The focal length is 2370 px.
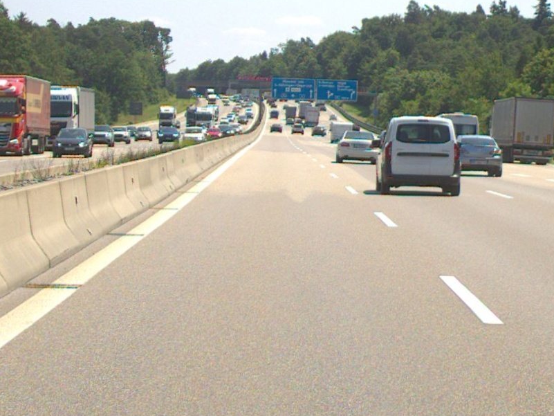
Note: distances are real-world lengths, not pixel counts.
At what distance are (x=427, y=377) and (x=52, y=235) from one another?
10.1 metres

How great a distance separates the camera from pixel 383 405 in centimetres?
1310

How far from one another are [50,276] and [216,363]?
730cm

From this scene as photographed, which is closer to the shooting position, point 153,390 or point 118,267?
point 153,390

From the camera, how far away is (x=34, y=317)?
18376 millimetres

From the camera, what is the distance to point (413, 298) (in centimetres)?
2103

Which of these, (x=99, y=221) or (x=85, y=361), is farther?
(x=99, y=221)

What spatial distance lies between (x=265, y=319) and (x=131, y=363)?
3.54 meters

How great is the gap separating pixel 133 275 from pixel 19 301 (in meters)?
3.69

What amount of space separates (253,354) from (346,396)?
8.01 ft

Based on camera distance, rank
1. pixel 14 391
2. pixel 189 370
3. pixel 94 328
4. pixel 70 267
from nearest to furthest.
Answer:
pixel 14 391
pixel 189 370
pixel 94 328
pixel 70 267

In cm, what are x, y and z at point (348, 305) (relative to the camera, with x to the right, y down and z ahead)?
(60, 82, 1999)

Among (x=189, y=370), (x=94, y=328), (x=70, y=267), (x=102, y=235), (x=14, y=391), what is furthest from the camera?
(x=102, y=235)

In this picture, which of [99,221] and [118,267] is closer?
[118,267]

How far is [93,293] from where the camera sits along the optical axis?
21.1 metres

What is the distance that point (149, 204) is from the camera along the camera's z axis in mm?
37218

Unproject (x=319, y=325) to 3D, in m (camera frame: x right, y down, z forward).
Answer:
(0.33, 0.90, 18.33)

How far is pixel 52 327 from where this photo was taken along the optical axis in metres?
17.7

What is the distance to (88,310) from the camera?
19.2 metres

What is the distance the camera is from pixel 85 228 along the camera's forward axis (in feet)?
89.2

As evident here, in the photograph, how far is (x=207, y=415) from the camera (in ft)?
41.2

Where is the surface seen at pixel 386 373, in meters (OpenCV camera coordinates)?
(0.68, 1.03, 14.85)

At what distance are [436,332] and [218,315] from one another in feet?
6.70
